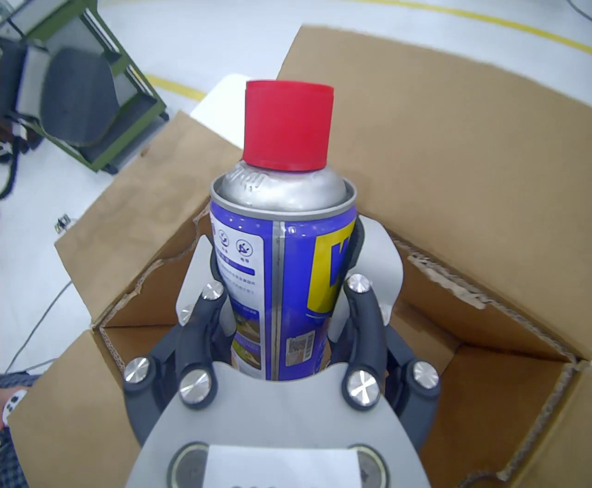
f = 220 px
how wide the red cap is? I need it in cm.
3.1 centimetres

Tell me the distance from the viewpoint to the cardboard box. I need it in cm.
13.1 centimetres

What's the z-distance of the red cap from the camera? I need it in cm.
7.2 centimetres

